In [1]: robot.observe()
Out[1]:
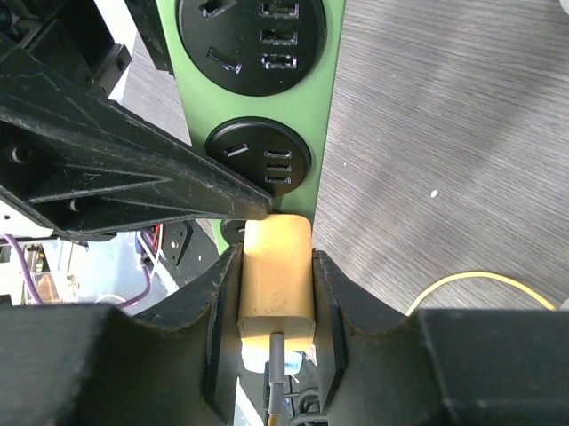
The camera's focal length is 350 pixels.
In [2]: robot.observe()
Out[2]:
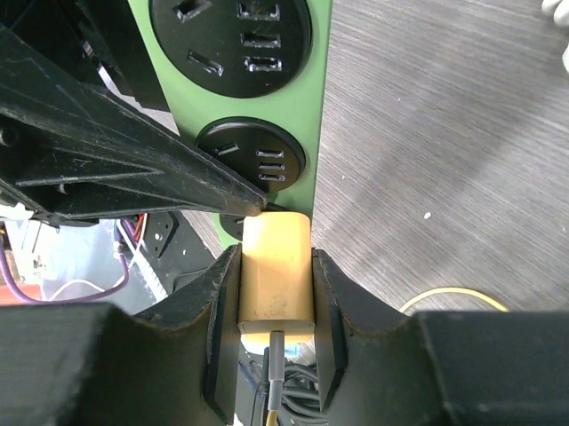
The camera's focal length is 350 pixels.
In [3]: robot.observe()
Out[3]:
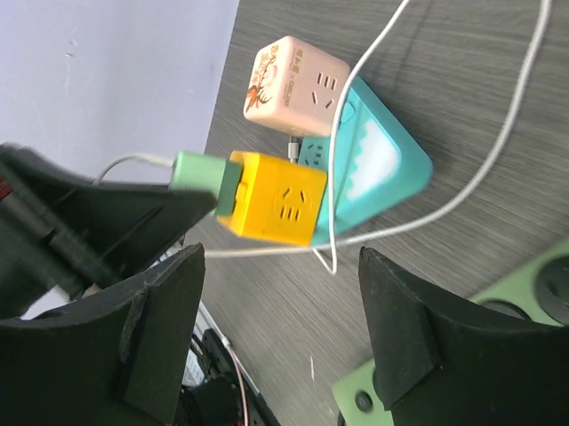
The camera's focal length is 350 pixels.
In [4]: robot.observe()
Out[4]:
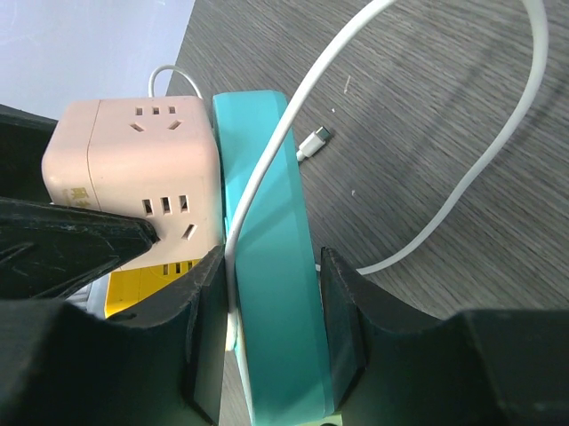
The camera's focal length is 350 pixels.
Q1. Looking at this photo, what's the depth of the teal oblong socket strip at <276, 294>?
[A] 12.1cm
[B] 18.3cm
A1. [A]

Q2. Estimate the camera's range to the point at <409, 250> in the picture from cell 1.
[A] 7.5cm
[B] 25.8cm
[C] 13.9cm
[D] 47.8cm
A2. [B]

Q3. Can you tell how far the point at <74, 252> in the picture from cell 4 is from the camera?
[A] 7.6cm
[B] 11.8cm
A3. [B]

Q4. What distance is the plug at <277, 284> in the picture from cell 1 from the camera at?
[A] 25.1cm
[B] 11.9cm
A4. [B]

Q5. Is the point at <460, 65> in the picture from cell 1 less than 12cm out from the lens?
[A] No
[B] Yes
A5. [A]

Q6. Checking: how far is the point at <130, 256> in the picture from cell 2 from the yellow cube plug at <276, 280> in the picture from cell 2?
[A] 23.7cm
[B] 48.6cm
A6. [B]

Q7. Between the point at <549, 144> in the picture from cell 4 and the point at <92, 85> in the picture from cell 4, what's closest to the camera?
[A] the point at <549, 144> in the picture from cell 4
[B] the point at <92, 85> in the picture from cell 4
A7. [A]

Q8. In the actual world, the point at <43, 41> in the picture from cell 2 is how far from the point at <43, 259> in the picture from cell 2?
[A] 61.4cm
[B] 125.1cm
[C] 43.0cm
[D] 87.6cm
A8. [D]

